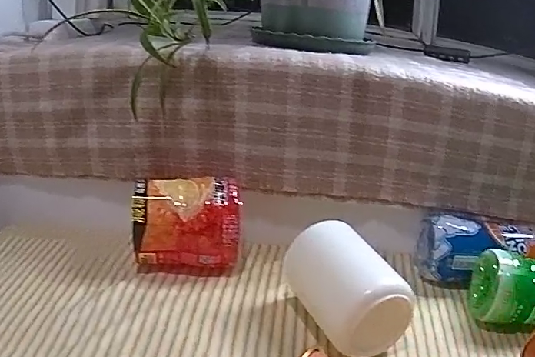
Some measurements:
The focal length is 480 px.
(1) Reading the image from right to left, which do you come to first, the white jar or the green bottle seen at [512, 290]?
A: the green bottle B: the white jar
Solution: A
(2) Which side of the green bottle seen at [512, 290], right or left in the camera view, faces away from the white jar?
A: right B: left
Solution: A
